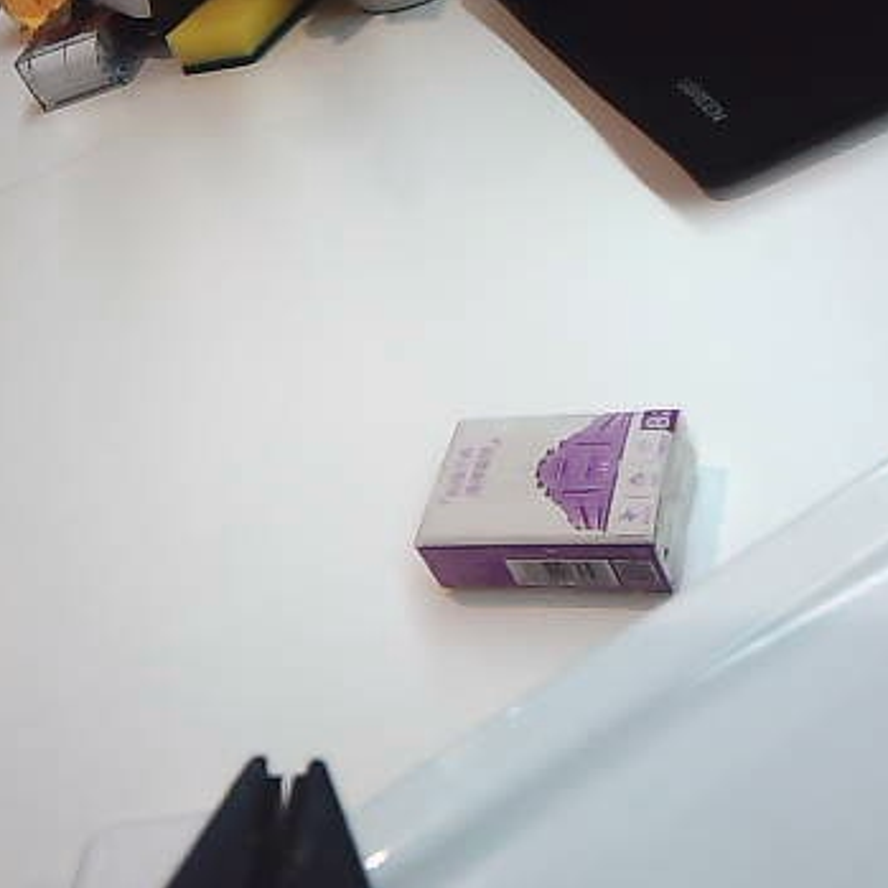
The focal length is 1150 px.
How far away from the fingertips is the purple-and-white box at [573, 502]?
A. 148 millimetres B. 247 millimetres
B
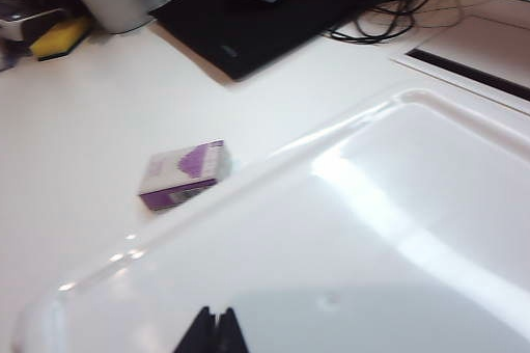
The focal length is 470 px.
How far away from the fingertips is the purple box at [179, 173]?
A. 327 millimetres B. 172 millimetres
A
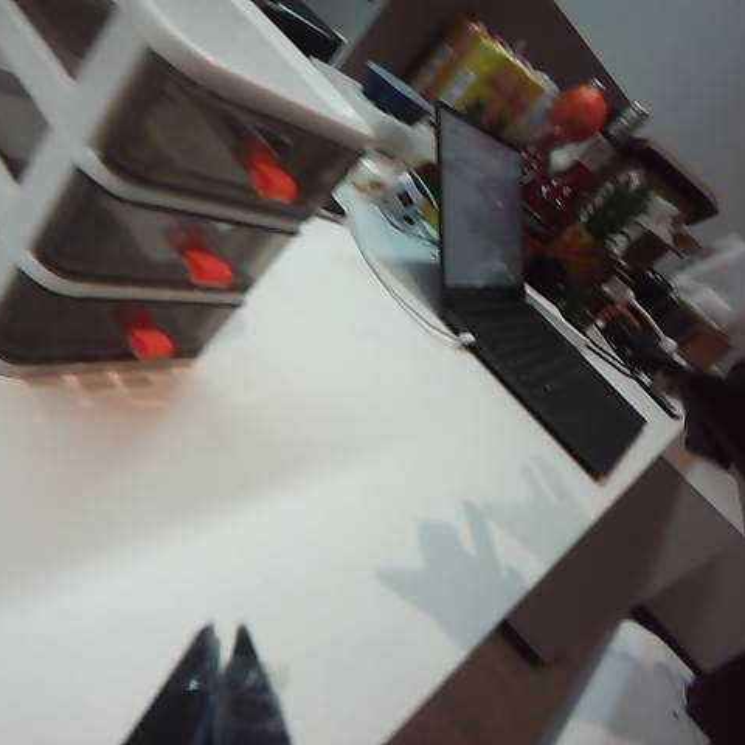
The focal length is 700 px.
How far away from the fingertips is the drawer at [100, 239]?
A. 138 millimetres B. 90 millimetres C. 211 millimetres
C
